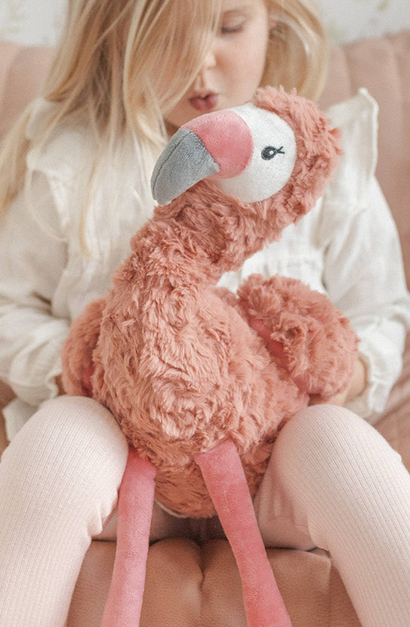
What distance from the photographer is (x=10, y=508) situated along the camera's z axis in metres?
0.77

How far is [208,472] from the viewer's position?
2.59ft

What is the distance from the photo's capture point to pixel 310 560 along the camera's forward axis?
0.84 m

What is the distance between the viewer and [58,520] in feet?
2.51

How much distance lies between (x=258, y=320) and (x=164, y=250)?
0.35 feet

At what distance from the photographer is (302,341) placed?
82cm

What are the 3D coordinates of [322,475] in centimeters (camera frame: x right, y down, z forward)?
(9, 13, 79)

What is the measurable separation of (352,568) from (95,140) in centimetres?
52

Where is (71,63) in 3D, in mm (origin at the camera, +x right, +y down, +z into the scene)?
(-139, -260, 1052)

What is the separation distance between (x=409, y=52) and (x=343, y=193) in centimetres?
32

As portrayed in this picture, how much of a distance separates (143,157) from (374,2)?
0.60 m

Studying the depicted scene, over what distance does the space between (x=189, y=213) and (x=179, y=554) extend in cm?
30

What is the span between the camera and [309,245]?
108 cm

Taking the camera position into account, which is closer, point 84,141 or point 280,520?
point 280,520

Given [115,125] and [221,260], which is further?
[115,125]

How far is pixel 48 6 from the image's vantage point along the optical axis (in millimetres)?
1438

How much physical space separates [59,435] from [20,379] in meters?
0.23

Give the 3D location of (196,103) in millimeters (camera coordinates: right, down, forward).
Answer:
(-8, -212, 1019)

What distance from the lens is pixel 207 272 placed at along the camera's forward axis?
2.61ft

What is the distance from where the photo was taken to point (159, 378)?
2.47ft
